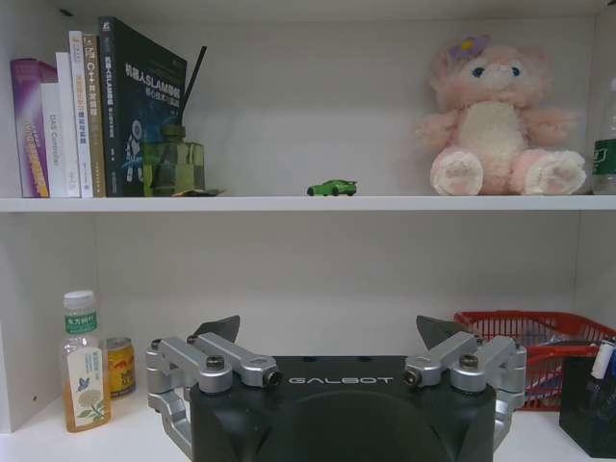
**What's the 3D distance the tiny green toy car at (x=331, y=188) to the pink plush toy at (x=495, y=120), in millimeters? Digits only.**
284

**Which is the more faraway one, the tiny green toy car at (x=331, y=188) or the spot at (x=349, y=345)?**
spot at (x=349, y=345)

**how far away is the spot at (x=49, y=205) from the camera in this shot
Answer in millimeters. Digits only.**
513

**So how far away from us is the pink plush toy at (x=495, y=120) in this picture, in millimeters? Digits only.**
589

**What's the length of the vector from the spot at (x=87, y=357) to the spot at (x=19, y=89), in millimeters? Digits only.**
408

